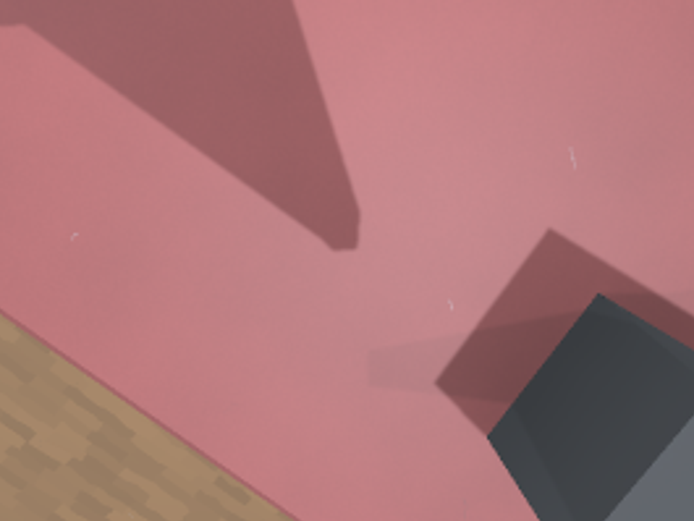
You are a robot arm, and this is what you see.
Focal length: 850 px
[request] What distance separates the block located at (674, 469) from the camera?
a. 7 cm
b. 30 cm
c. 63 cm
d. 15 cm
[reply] d. 15 cm
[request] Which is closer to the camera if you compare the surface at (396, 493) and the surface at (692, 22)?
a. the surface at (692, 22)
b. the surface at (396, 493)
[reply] a. the surface at (692, 22)
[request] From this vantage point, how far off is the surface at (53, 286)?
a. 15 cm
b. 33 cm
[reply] a. 15 cm
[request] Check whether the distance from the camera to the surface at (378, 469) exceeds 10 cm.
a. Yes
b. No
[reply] a. Yes
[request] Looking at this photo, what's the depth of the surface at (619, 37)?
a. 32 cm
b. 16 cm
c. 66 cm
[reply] b. 16 cm
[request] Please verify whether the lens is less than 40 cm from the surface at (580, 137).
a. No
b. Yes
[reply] b. Yes
